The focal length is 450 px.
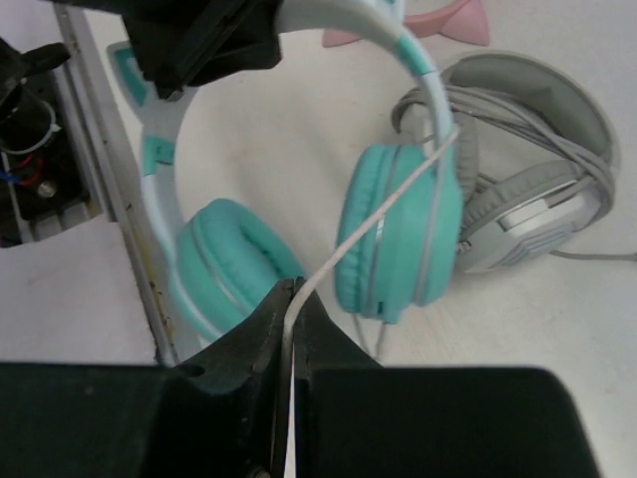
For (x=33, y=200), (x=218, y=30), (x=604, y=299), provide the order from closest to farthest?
1. (x=218, y=30)
2. (x=604, y=299)
3. (x=33, y=200)

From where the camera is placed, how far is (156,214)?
0.244m

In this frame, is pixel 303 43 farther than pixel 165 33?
Yes

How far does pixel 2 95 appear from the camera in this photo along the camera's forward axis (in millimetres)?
380

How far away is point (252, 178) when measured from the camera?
435 mm

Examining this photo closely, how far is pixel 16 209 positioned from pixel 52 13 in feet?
0.854

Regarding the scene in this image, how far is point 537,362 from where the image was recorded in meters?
0.358

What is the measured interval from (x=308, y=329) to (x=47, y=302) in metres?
0.409

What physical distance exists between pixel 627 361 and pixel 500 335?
98 millimetres

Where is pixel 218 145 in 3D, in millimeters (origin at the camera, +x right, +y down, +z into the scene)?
(-102, -95, 451)

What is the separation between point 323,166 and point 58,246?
27.2 cm

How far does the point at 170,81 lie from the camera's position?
0.661 feet

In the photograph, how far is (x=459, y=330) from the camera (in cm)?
37.2

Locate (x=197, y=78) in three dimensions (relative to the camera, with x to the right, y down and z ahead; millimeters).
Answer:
(-63, -83, 230)

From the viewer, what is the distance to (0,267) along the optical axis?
43.2 cm

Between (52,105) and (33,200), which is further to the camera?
(52,105)

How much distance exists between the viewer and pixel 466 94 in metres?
0.338
